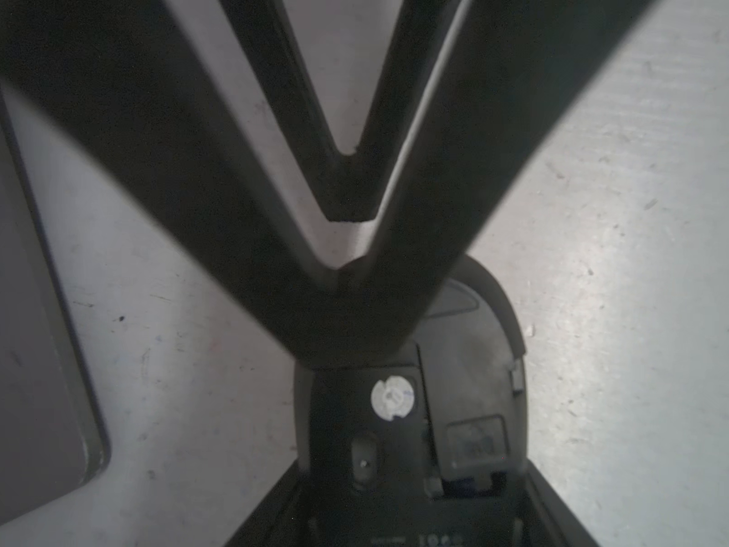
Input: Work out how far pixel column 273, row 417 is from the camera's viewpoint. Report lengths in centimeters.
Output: 10.7 cm
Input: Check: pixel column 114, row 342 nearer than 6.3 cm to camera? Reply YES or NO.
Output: NO
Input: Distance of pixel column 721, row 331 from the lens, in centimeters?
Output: 8.7 cm
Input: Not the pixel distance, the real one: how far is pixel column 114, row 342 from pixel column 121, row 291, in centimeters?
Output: 1.8 cm
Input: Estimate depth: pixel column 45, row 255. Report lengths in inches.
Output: 4.9 in
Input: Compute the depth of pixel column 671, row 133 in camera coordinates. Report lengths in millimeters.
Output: 92 mm
